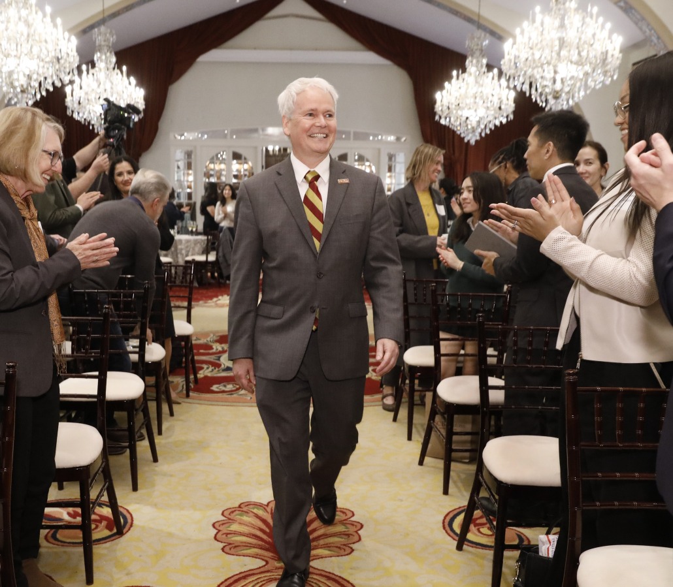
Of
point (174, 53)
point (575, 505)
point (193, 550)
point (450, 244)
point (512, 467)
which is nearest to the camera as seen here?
point (575, 505)

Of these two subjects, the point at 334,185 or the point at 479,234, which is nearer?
the point at 334,185

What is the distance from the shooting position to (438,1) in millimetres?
10211

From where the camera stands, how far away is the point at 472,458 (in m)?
3.73

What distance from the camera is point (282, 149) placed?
44.9 ft

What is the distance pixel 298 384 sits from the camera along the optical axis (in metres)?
2.36

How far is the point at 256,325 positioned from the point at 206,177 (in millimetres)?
11639

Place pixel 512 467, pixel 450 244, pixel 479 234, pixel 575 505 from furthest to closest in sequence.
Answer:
pixel 450 244 → pixel 479 234 → pixel 512 467 → pixel 575 505

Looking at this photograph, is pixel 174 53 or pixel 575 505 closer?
pixel 575 505

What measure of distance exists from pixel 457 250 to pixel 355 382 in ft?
5.93

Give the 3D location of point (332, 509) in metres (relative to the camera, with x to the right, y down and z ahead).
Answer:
(-0.02, 0.91, 2.93)

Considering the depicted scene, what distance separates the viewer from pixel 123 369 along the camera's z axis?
368 cm

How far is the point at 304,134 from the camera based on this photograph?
7.52 ft

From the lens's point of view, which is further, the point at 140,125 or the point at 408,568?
the point at 140,125

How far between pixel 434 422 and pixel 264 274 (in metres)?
1.69

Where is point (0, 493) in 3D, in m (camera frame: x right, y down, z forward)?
(-0.86, 0.51, 1.78)

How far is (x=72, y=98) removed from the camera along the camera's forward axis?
9.99 metres

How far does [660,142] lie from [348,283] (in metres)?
1.31

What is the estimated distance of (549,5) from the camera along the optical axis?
8938 millimetres

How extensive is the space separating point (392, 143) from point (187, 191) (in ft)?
13.5

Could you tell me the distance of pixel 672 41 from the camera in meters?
7.48

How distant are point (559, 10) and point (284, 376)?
6.08 meters

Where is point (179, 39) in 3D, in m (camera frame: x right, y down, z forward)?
(-2.88, -4.66, 12.73)
